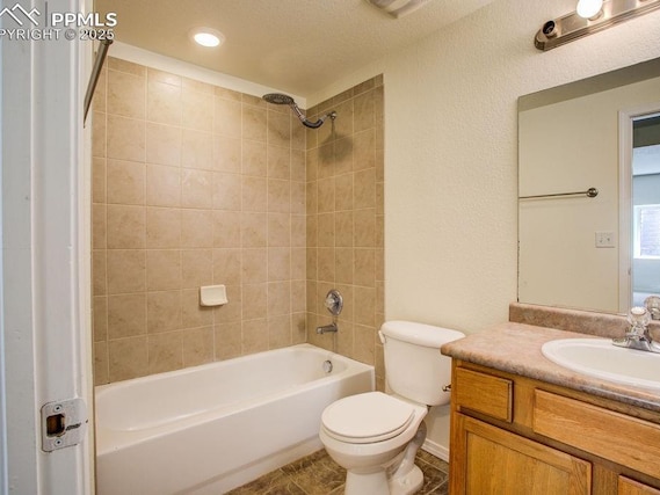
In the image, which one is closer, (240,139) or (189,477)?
(189,477)

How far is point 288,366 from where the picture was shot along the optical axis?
2649 mm

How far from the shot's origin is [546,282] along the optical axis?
4.92 ft

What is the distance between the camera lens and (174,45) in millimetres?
2070

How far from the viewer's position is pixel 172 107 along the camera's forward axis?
2231 mm

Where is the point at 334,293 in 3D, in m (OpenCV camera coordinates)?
(0.04, 0.33, 2.52)

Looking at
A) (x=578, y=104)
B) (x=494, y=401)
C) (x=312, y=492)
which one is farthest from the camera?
(x=312, y=492)

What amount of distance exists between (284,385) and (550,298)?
187 cm

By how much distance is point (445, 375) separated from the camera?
5.43ft

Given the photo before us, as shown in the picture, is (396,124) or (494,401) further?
(396,124)

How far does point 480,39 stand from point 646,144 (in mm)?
875

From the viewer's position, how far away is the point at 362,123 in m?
2.33

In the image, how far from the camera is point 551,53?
1.47 meters

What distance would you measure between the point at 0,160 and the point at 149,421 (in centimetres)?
204

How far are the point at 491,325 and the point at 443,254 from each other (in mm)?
427

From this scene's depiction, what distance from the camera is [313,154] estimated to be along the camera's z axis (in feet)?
8.99

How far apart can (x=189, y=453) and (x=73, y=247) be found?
142 cm

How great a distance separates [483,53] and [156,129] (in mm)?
1871

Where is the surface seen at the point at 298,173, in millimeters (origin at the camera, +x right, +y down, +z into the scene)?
(-243, -584, 2789)

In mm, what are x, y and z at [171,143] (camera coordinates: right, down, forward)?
(-981, -647, 2228)

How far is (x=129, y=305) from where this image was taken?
6.95 feet

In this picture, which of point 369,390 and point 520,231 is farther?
point 369,390

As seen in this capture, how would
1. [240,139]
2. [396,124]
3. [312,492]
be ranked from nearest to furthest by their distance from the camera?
[312,492]
[396,124]
[240,139]
